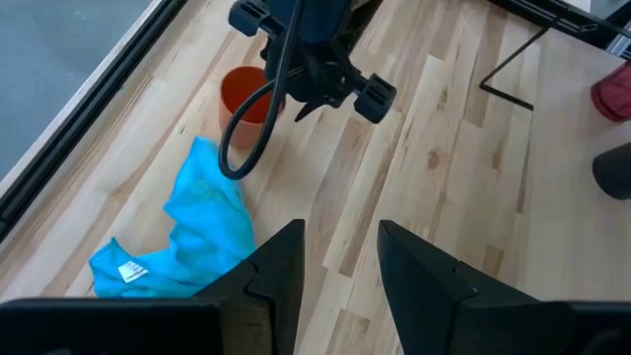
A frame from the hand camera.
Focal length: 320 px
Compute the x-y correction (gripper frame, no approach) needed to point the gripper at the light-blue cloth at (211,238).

5.3 inches left, 5.3 inches down

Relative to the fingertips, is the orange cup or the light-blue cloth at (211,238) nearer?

the light-blue cloth

